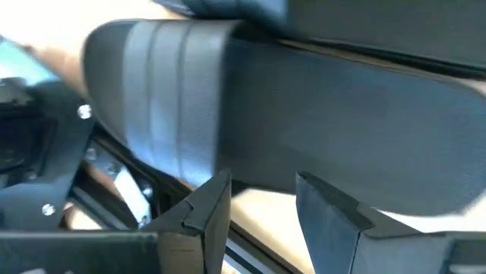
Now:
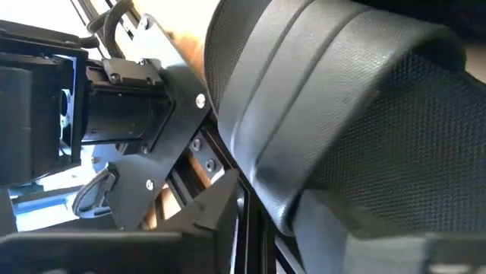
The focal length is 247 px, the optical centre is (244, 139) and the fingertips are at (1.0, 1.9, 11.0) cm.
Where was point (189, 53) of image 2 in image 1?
[58, 66]
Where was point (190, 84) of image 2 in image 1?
[68, 98]
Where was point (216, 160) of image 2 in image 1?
[115, 162]
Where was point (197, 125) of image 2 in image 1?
[88, 136]
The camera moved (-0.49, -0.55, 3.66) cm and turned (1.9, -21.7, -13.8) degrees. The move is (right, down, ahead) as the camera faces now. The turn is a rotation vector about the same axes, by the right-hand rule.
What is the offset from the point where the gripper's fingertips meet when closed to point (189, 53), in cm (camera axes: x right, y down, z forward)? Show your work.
Same point in image 1: (58, 66)
Lens distortion: small
With the camera's turn undone = (58, 66) rotated by (-1.9, 21.7, 13.8) degrees = (194, 61)
Disparity in y = 61 - 53 = 8 px, too small to triangulate
Depth by eye: about 22.2 cm
Right of the camera = (x - centre x) * depth / focal length = (189 - 244) * 22.2 / 247 = -4.9 cm
Down from the camera = (y - centre y) * depth / focal length = (53 - 139) * 22.2 / 247 = -7.7 cm
Offset = (right, down, depth) - fingertips = (-4.9, -7.7, 22.2) - (1.0, 1.9, 11.0) = (-5.9, -9.6, 11.2) cm
Would closing now pinch that exact spot? no
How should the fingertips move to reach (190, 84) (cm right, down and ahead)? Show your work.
Same point in image 1: (68, 98)
Lens distortion: small
With the camera's turn undone = (68, 98) rotated by (-1.9, 21.7, 13.8) degrees = (194, 88)
Disparity in x = 194 - 190 = 4 px, too small to triangulate
Depth by eye: about 19.7 cm
Right of the camera = (x - centre x) * depth / focal length = (190 - 244) * 19.7 / 247 = -4.3 cm
Down from the camera = (y - centre y) * depth / focal length = (84 - 139) * 19.7 / 247 = -4.4 cm
Offset = (right, down, depth) - fingertips = (-4.3, -4.4, 19.7) - (1.0, 1.9, 11.0) = (-5.3, -6.3, 8.7) cm
Would closing now pinch that exact spot? no
